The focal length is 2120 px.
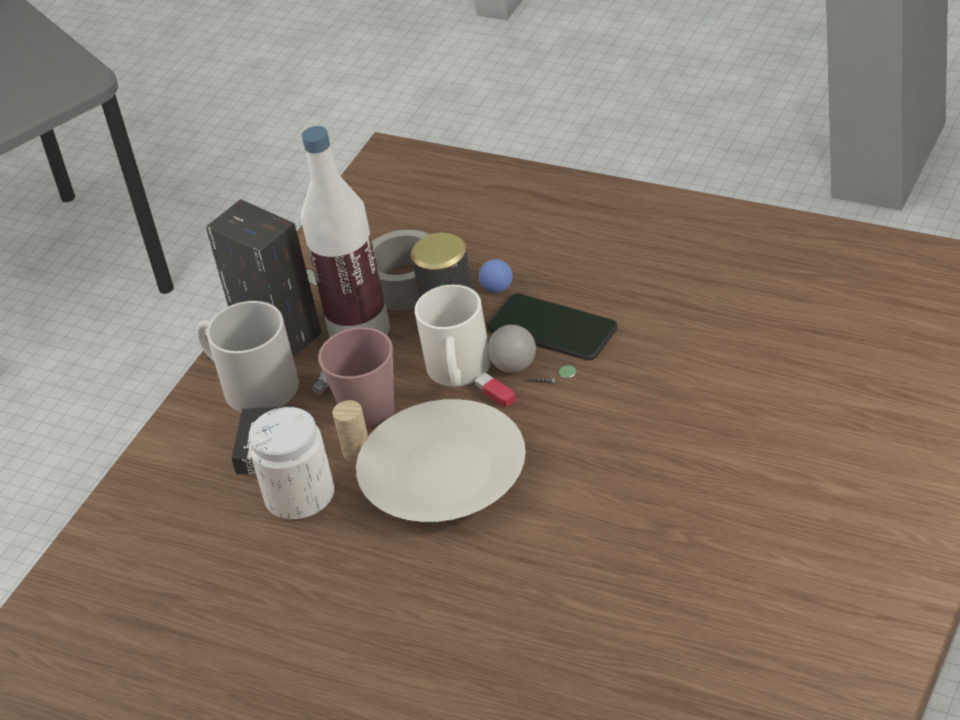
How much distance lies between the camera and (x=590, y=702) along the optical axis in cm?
215.0

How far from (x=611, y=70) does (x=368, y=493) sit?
196.8 cm

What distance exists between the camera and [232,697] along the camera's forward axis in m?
2.217

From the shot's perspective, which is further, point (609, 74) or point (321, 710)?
point (609, 74)

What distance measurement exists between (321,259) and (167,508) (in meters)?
0.342

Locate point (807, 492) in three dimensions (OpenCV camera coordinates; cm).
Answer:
(35.8, 14.5, 232.2)

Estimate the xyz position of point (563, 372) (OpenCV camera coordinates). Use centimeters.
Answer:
(9.9, 1.5, 251.2)

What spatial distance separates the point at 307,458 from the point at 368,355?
20.4 centimetres

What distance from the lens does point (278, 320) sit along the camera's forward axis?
2523 mm

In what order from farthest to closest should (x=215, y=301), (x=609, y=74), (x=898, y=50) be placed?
1. (x=609, y=74)
2. (x=215, y=301)
3. (x=898, y=50)

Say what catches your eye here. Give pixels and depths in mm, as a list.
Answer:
- box (265,267): 2493 mm
- cup (361,371): 2510 mm

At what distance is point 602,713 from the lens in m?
2.138

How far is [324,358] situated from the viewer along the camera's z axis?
2462 mm

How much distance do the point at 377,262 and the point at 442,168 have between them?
229 millimetres

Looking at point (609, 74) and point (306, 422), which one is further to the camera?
point (609, 74)

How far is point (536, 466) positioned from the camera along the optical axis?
7.894 ft

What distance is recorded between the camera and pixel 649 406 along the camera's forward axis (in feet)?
8.048

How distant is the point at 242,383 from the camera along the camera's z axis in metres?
2.500
